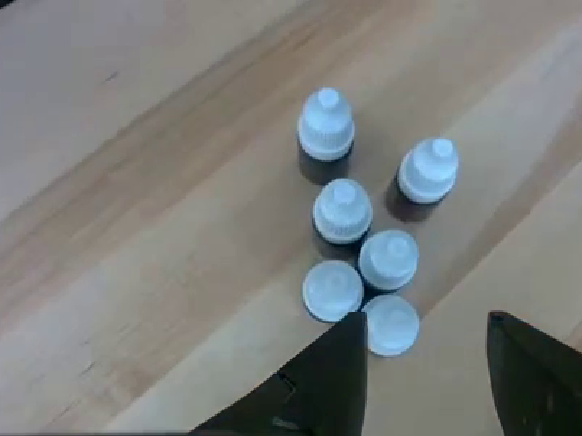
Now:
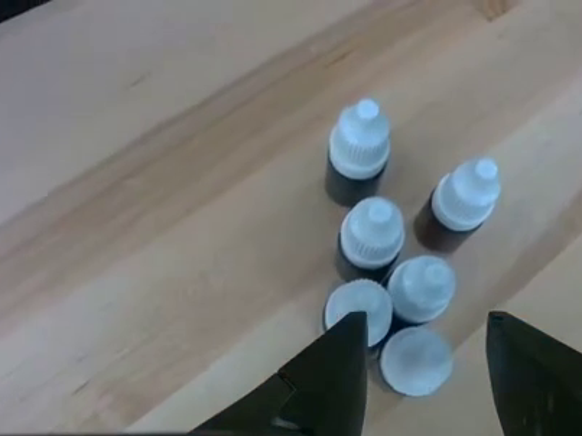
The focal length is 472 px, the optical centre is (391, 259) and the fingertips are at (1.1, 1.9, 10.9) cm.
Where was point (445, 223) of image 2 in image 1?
[410, 196]
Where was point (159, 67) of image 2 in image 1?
[129, 62]
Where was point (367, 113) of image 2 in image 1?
[328, 101]
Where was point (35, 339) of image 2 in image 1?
[41, 328]
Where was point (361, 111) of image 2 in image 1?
[323, 100]
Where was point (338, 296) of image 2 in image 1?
[314, 272]
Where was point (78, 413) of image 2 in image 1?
[88, 391]
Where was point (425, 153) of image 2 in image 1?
[392, 129]
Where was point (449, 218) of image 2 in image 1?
[414, 192]
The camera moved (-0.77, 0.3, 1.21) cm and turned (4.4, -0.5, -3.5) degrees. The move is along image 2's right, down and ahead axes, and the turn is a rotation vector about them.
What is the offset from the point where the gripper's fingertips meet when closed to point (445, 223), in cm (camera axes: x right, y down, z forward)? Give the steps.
Same point in image 1: (410, 196)
Lens distortion: small
Corrected for the turn = (410, 196) rotated by (-4.4, 0.5, 3.5) degrees = (417, 234)
Disparity in x = 417 - 445 = -28 px
Pixels from centre = 417 - 391 = 26 px
Depth = (focal length * move right - pixels from centre * move ahead) / disparity = (472 * (-0.77) - 26 * 1.21) / (-28) = (-363.44 - 31.46) / (-28) = -394.9 / (-28) = 14.1 cm
Right of the camera = (x - centre x) * depth / focal length = (445 - 391) * 14.1 / 472 = 1.6 cm
Down from the camera = (y - centre y) * depth / focal length = (223 - 259) * 14.1 / 472 = -1.1 cm
Offset = (right, down, depth) - fingertips = (1.6, -1.1, 14.1) - (1.1, 1.9, 10.9) = (0.5, -3.0, 3.2) cm
Between the fingers? no
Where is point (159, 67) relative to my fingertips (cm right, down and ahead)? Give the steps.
Same point in image 1: (129, 62)
Lens distortion: small
Corrected for the turn = (129, 62) rotated by (-4.4, 0.5, 3.5) degrees = (153, 89)
Disparity in y = 89 - 67 = 22 px
Pixels from centre = 89 - 259 = -170 px
Depth = (focal length * move down - pixels from centre * move ahead) / disparity = (472 * 0.3 - (-170) * 1.21) / 22 = (141.6 - (-205.7)) / 22 = 347.3 / 22 = 15.8 cm
Right of the camera = (x - centre x) * depth / focal length = (159 - 391) * 15.8 / 472 = -7.8 cm
Down from the camera = (y - centre y) * depth / focal length = (67 - 259) * 15.8 / 472 = -6.4 cm
Offset = (right, down, depth) - fingertips = (-7.8, -6.4, 15.8) - (1.1, 1.9, 10.9) = (-8.9, -8.3, 4.9) cm
Between the fingers? no
